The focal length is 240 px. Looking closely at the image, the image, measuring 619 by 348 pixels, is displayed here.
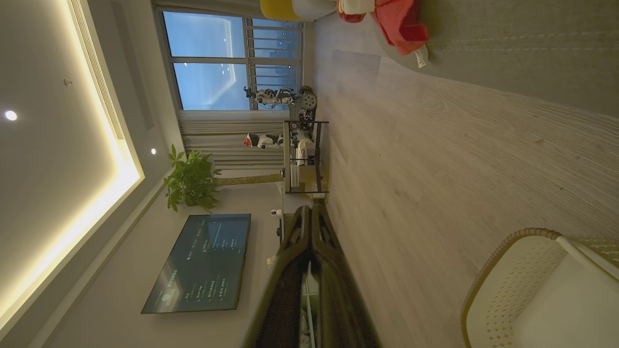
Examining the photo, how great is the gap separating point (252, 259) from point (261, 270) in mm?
190

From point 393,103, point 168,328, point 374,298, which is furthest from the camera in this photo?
point 168,328

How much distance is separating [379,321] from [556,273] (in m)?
1.15

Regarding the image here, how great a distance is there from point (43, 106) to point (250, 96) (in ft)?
7.09

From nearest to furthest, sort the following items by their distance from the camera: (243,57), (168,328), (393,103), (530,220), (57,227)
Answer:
(530,220) < (393,103) < (168,328) < (57,227) < (243,57)

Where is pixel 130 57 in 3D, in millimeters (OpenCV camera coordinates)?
(-2423, -1590, 3221)

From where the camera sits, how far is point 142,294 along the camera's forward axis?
2.35 metres

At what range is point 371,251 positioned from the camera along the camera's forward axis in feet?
4.62

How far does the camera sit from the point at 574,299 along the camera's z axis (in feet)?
1.16

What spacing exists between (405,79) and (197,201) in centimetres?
326.3

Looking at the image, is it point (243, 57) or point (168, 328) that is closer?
point (168, 328)

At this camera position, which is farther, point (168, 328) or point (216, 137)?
point (216, 137)

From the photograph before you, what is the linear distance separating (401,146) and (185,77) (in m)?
3.87

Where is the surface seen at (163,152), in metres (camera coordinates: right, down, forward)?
(-2.444, -0.375, 4.037)

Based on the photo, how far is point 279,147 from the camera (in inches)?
145.72

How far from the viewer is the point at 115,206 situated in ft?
9.76

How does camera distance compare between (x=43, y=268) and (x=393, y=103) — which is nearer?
(x=393, y=103)

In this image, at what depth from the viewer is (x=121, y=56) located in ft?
10.06

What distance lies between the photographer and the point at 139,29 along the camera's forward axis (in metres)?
3.14

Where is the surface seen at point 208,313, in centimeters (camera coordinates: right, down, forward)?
(-89.7, 123.8, 214.0)

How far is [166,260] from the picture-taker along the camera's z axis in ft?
8.81

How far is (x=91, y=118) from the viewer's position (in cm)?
279.6

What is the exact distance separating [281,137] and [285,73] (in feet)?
3.57
